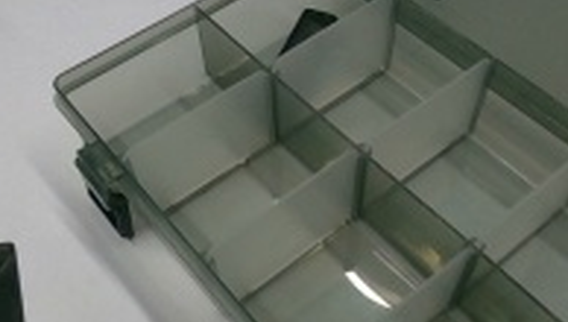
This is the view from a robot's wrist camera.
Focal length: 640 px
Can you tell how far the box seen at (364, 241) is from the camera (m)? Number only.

0.233

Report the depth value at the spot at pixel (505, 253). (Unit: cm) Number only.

22.2

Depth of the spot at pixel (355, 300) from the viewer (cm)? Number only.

22.0

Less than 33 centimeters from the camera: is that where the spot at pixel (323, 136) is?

Yes.

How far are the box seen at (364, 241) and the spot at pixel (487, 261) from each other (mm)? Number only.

58

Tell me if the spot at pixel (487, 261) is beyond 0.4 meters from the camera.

No.

